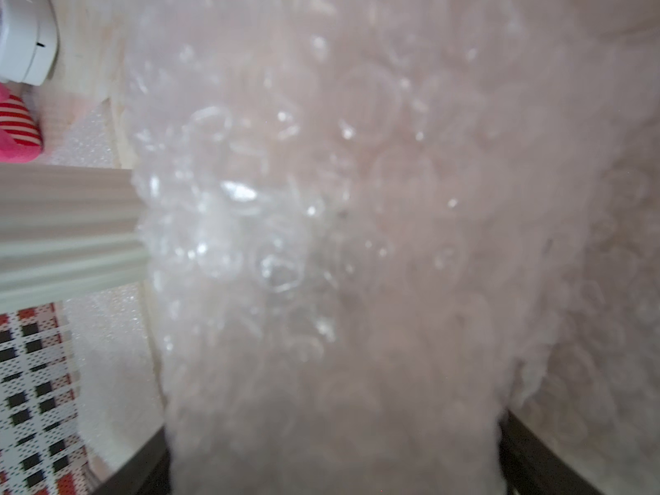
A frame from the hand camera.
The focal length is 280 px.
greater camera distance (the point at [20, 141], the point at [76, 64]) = The point at [20, 141].
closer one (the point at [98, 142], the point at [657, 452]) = The point at [657, 452].
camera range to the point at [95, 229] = 4.9 inches.
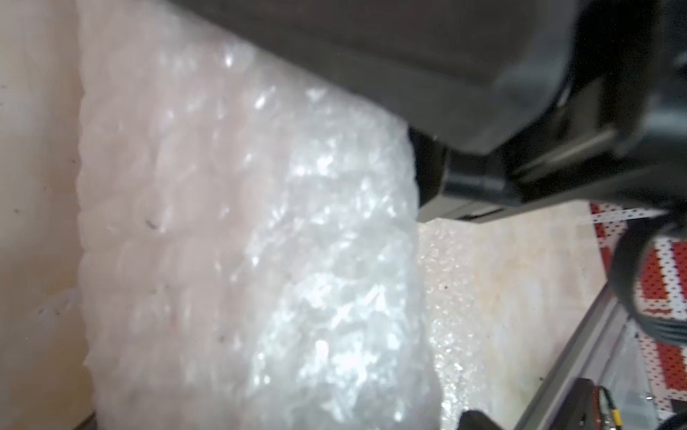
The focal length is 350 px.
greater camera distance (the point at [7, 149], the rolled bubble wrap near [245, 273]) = The point at [7, 149].
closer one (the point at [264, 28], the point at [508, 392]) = The point at [264, 28].
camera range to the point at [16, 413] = 3.3 inches.
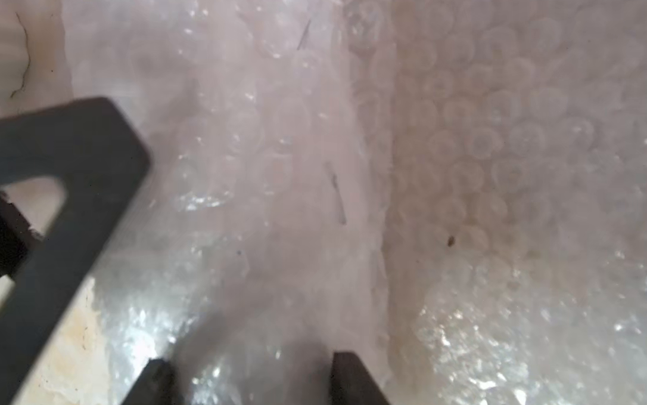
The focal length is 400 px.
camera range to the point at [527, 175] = 5.5 inches.
